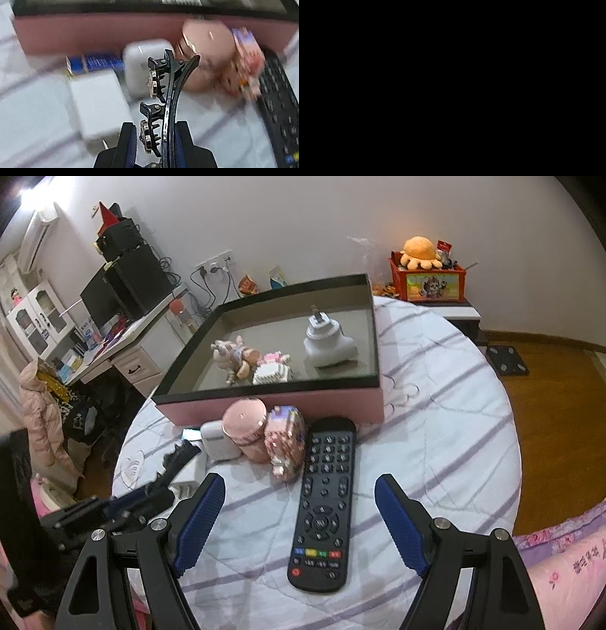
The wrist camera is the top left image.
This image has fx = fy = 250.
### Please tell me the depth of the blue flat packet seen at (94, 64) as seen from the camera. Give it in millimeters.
~206 millimeters

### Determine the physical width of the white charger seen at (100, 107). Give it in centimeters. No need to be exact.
~4 centimeters

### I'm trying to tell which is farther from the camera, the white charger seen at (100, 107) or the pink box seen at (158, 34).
the pink box

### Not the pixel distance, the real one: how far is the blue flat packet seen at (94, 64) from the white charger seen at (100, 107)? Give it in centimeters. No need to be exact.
~5 centimeters

